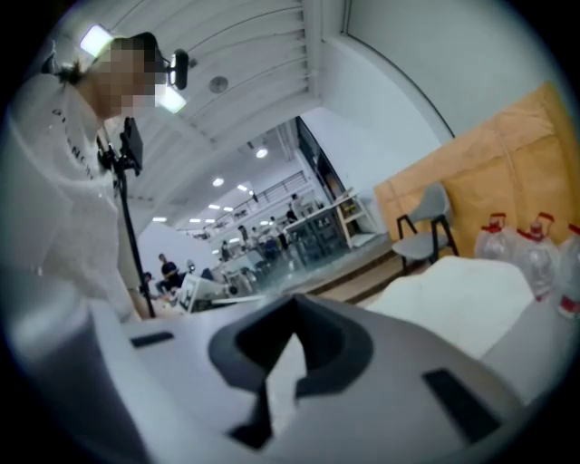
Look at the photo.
Camera-to-spot at pixel 417,244 range? (Unit: feet)

2.6 feet

Range to the spot at pixel 294,111? (Unit: feet)

6.0 feet

depth of the spot at pixel 285,290
(Unit: feet)

6.0 feet

Could you estimate how far the spot at pixel 348,263 is from the camera? (Unit: feet)

5.5 feet

The spot at pixel 285,290 is how far from the spot at pixel 417,244? (Unit: feet)

5.4 feet

Need the closer of the spot at pixel 407,196 and the spot at pixel 292,136 to the camera.

the spot at pixel 407,196

